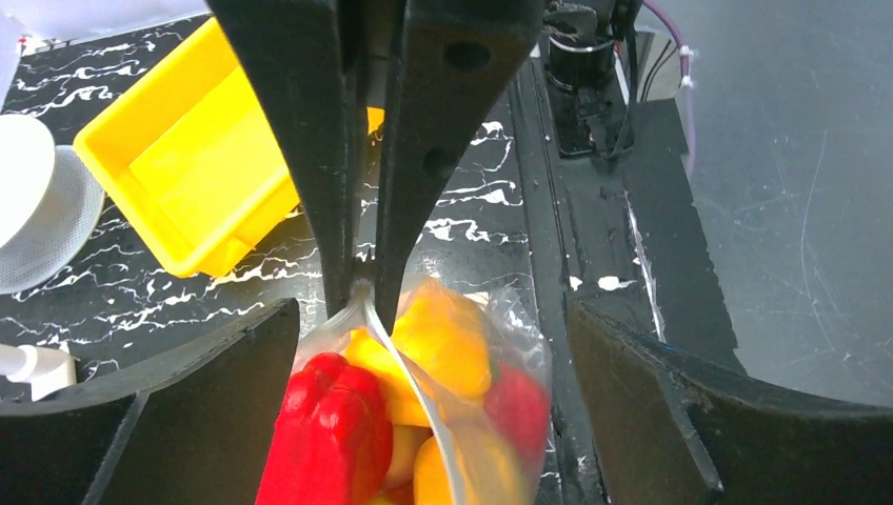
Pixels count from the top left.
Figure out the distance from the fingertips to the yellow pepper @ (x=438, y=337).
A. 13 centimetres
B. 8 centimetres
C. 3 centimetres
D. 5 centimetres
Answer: B. 8 centimetres
